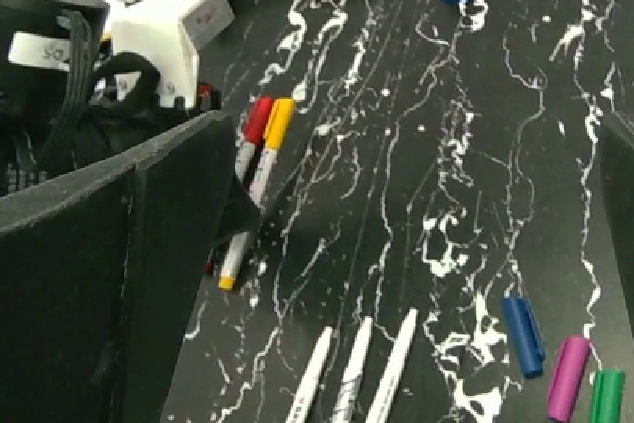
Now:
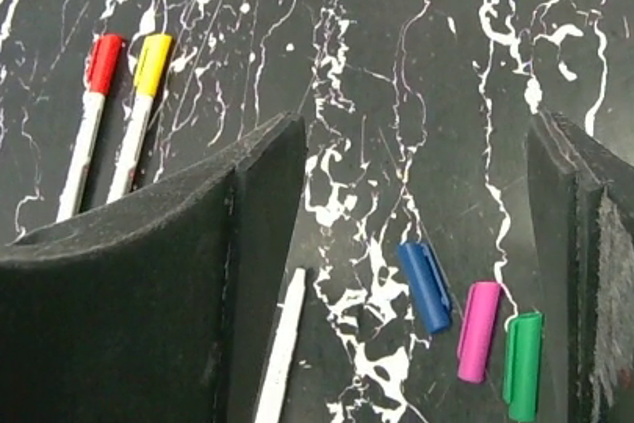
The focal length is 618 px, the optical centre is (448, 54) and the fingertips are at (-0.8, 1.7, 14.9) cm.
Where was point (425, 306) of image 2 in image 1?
[521, 351]
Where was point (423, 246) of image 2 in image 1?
[524, 302]
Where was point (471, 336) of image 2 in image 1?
[561, 381]
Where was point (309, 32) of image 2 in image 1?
[439, 118]
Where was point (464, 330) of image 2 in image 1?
[555, 376]
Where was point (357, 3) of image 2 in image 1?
[483, 101]
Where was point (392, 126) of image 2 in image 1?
[504, 201]
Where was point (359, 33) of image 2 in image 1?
[482, 124]
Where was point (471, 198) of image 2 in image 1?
[568, 268]
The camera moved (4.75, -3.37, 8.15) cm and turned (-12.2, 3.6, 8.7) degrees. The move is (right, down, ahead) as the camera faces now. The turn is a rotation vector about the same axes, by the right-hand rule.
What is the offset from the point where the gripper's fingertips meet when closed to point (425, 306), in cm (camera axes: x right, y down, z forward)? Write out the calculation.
Match in image 1: (521, 351)
Lens distortion: small
Without the rotation = (521, 351) rotated by (12.2, -3.6, -8.7) degrees = (509, 191)
Shift in y = 191 - 306 = -115 px
Pixels from centre = 191 - 54 = 137 px
Depth = (focal length * move down - pixels from centre * move ahead) / shift = (618 * (-3.37) - 137 * 8.15) / (-115) = (-2082.66 - 1116.55) / (-115) = -3199.21 / (-115) = 27.8 cm
Right of the camera = (x - centre x) * depth / focal length = (425 - 448) * 27.8 / 618 = -1.0 cm
Down from the camera = (y - centre y) * depth / focal length = (306 - 54) * 27.8 / 618 = 11.3 cm
From the fingertips = (right, down, depth) - fingertips = (-1.0, 11.3, 27.8) - (-0.8, 1.7, 14.9) = (-0.2, 9.6, 12.9) cm
If I closed now, would that point be between the fingertips? no
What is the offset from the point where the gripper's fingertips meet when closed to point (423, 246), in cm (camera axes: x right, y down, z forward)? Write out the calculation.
Match in image 1: (524, 302)
Lens distortion: small
Without the rotation = (524, 302) rotated by (12.2, -3.6, -8.7) degrees = (506, 148)
Shift in y = 148 - 246 = -98 px
Pixels from centre = 148 - 54 = 94 px
Depth = (focal length * move down - pixels from centre * move ahead) / shift = (618 * (-3.37) - 94 * 8.15) / (-98) = (-2082.66 - 766.1) / (-98) = -2848.76 / (-98) = 29.1 cm
Right of the camera = (x - centre x) * depth / focal length = (423 - 448) * 29.1 / 618 = -1.2 cm
Down from the camera = (y - centre y) * depth / focal length = (246 - 54) * 29.1 / 618 = 9.0 cm
From the fingertips = (right, down, depth) - fingertips = (-1.2, 9.0, 29.1) - (-0.8, 1.7, 14.9) = (-0.4, 7.3, 14.2) cm
If I closed now, would that point be between the fingertips? no
